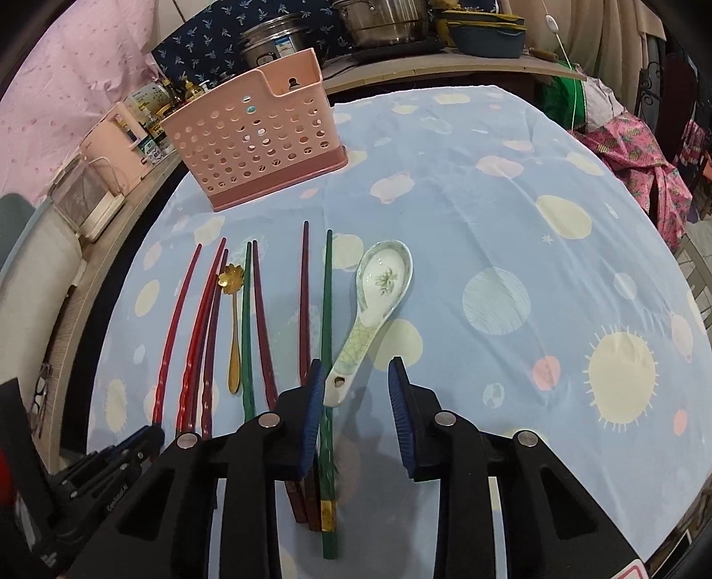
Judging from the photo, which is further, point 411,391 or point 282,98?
point 282,98

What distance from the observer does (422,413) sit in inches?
3.30

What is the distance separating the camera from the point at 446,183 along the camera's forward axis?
22.6 centimetres

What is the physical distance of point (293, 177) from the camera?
0.292 meters

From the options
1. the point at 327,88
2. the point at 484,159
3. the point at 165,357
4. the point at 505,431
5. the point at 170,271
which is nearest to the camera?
the point at 505,431

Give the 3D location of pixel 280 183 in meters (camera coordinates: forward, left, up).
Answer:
(0.295, 0.091, 0.135)

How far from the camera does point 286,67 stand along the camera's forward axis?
0.741ft

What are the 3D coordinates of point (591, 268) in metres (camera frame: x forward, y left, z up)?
(0.148, -0.172, 0.023)

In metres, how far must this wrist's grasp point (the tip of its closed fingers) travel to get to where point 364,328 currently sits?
0.037

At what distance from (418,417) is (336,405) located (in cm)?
6.3

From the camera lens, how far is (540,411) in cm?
11.9

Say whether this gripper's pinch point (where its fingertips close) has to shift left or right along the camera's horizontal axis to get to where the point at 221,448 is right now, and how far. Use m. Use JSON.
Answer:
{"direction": "left", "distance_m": 0.043}

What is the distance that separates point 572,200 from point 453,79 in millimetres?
550

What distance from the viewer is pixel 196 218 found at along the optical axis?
0.320 metres

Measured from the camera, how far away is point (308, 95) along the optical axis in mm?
219

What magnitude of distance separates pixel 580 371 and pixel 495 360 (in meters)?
0.059

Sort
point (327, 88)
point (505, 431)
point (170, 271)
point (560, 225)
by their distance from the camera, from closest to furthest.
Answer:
1. point (505, 431)
2. point (560, 225)
3. point (170, 271)
4. point (327, 88)

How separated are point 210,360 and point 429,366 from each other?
0.165 metres

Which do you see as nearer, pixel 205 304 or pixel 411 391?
pixel 411 391

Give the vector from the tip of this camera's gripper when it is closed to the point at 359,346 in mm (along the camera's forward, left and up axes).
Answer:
(21, 0, 11)

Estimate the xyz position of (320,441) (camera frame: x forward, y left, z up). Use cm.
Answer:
(14.3, 2.1, -8.2)

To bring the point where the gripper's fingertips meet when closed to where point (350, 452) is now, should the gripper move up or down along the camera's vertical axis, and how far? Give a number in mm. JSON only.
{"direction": "down", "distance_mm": 49}

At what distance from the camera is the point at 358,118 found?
0.365 m

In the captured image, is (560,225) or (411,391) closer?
(411,391)

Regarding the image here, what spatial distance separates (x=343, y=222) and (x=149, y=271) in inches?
11.13

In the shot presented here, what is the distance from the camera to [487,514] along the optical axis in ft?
0.136

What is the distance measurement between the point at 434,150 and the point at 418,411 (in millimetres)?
275
